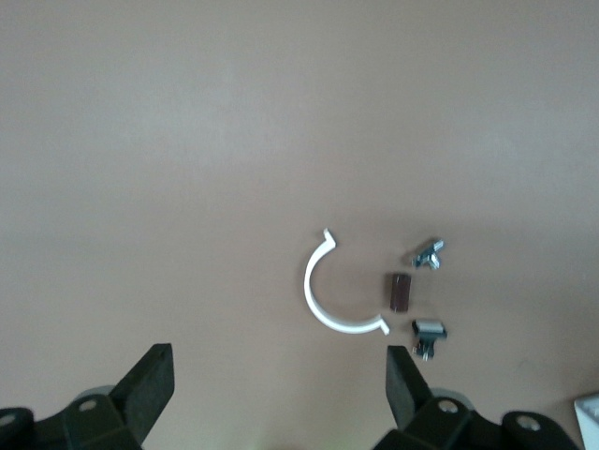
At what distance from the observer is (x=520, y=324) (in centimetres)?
60.9

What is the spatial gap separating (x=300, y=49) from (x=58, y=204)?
477 mm

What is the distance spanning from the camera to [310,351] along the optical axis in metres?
0.63

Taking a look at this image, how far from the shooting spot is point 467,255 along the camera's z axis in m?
0.59

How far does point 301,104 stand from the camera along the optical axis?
1.854ft

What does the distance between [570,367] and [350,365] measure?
0.38m

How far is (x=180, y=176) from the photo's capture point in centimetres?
59.3

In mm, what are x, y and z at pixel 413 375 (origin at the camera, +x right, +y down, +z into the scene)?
(38, 50, 123)

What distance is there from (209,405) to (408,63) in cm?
67.3

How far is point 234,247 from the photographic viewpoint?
609mm

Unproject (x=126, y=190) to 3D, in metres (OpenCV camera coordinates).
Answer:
(-0.292, -0.064, 0.601)

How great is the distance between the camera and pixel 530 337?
61.2cm

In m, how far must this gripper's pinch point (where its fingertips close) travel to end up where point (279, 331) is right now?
0.48

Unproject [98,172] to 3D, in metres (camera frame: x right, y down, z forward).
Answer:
(-0.338, -0.095, 0.598)

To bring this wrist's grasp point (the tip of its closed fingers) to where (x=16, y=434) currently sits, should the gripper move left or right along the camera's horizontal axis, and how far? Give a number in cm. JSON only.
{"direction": "left", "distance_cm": 6.5}

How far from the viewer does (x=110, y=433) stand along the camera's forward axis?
0.09 meters

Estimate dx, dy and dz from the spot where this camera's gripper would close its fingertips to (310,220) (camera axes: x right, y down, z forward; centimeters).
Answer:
(2.3, -7.6, 43.1)

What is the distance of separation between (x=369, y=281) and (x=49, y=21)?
654 mm

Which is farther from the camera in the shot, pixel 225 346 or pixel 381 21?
pixel 225 346

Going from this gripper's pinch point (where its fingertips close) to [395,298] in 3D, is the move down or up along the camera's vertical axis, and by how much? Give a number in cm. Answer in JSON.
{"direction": "down", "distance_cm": 5.1}

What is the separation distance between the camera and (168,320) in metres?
0.64

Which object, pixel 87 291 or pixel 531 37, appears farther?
pixel 87 291

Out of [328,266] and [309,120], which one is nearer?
[309,120]

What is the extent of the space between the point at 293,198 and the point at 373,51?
255mm

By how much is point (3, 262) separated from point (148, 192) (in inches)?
11.71
